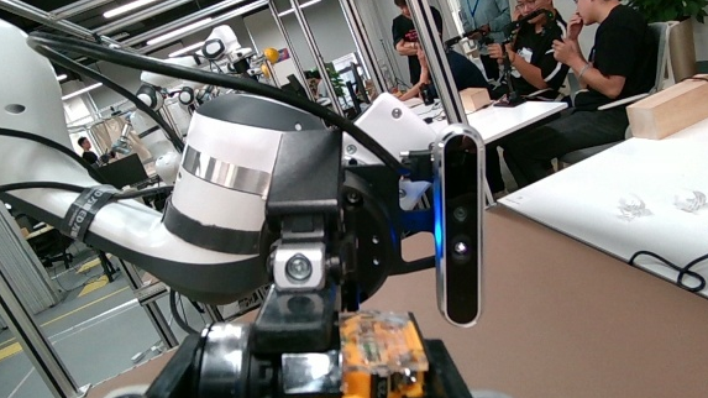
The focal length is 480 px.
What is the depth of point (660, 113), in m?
1.286
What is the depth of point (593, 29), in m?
2.623
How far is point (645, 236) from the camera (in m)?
0.895
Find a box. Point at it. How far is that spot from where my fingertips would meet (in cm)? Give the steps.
Where the fingertips would meet: at (320, 359), depth ≈ 16.4 cm
Box: at (667, 111), depth ≈ 128.9 cm
Ahead = object depth - fingertip depth = 128.9 - 16.4 = 112.5 cm
Right of the fingertips ≈ 87.1 cm
Down from the fingertips ≈ -25.9 cm
Straight-line distance = √(ahead² + right² + down²) = √(112.5² + 87.1² + (-25.9)²) = 144.6 cm
